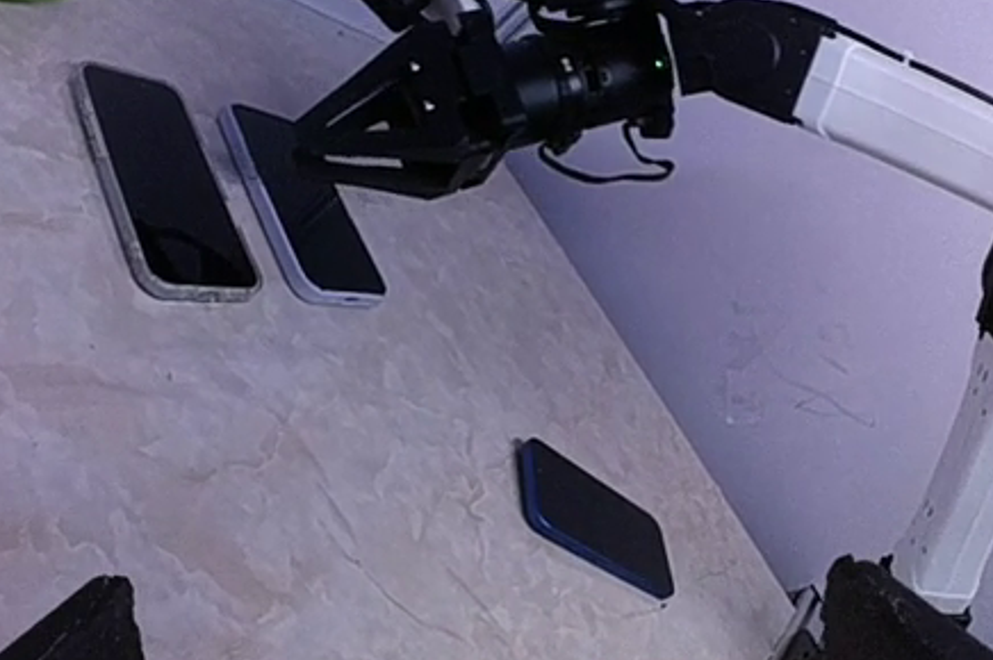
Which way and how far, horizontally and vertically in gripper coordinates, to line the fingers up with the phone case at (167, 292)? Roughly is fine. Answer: left by 5 in, down by 4 in
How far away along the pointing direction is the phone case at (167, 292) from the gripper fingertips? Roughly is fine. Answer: 9 in
